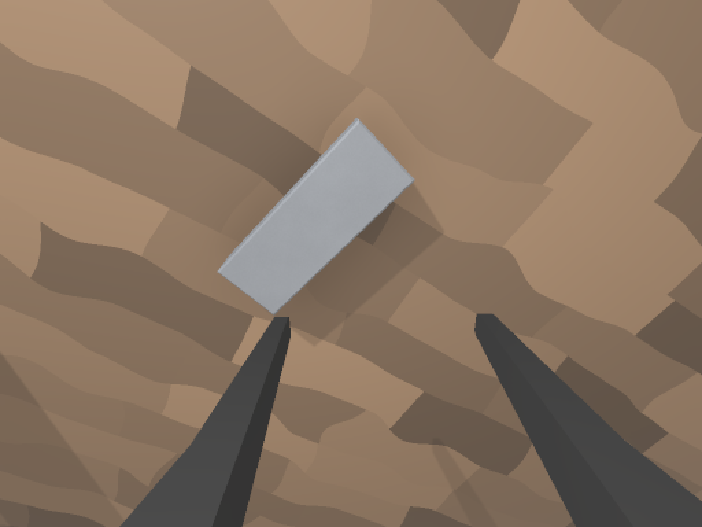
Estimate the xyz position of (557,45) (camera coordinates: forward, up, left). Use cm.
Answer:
(18.1, 11.1, -10.5)

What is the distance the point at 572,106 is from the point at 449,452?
0.27m

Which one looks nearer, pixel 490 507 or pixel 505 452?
pixel 505 452

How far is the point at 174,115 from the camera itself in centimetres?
18.8

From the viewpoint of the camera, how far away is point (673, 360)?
268 mm

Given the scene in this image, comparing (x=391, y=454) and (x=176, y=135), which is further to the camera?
(x=391, y=454)

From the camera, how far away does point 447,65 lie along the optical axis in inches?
7.19

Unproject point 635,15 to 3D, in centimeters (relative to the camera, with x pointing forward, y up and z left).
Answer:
(17.7, 12.4, -14.2)

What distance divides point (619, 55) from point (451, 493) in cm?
35.0

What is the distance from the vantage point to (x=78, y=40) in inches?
6.80

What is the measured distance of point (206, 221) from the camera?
212mm

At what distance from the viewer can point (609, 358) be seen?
0.27m

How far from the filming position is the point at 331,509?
326 mm

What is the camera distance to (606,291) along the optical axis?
0.24 meters

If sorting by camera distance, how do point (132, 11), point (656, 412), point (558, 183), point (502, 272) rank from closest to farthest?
point (132, 11)
point (558, 183)
point (502, 272)
point (656, 412)

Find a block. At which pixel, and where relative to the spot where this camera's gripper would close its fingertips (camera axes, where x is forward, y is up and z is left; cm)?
[317, 218], offset (5.3, 4.6, 3.0)

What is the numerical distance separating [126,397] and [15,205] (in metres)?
0.15

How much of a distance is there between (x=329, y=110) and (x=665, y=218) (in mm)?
217
